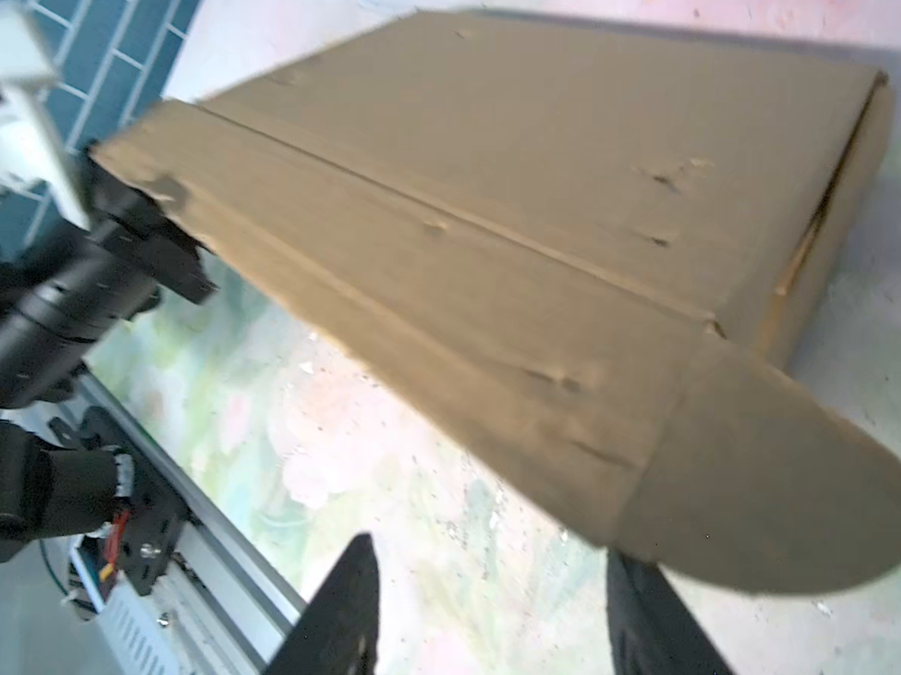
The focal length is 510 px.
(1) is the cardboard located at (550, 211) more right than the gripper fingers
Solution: yes
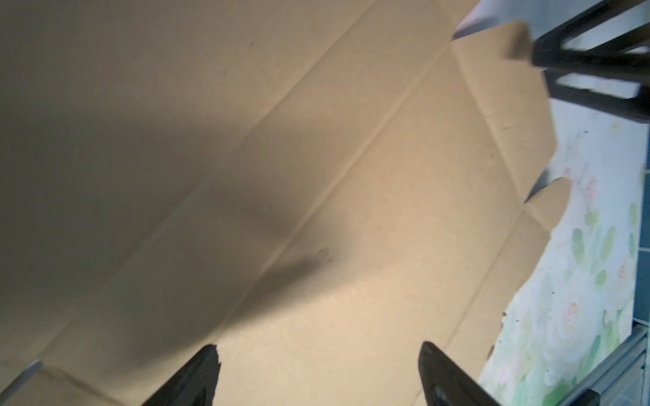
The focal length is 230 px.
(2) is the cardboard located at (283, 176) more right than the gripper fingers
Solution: no
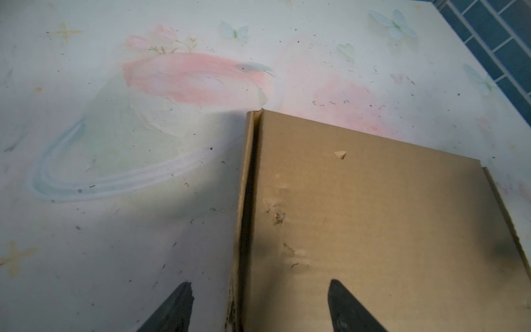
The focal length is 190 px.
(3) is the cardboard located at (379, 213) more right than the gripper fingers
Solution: yes
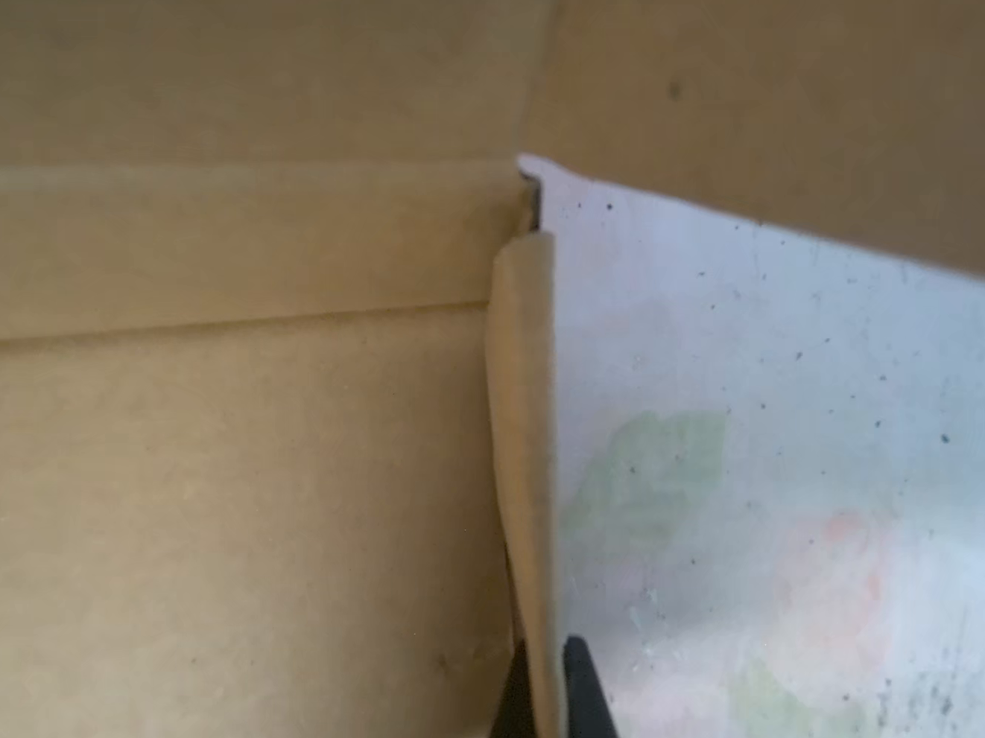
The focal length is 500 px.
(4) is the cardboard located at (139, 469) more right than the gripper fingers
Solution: no
